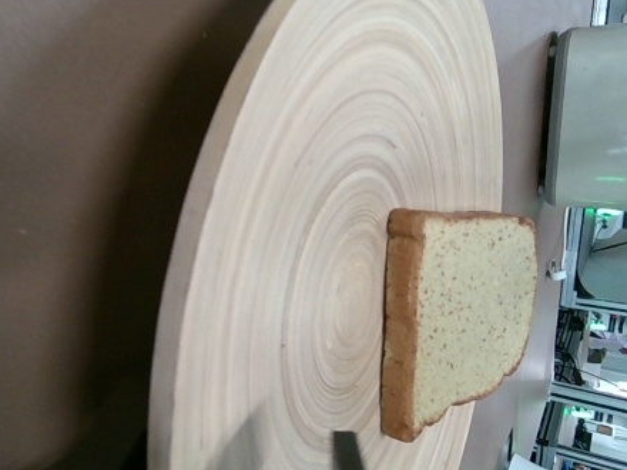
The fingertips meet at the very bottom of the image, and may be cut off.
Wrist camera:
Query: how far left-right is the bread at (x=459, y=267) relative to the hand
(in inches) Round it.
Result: right 4
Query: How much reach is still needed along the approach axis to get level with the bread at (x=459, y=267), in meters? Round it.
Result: 0.12
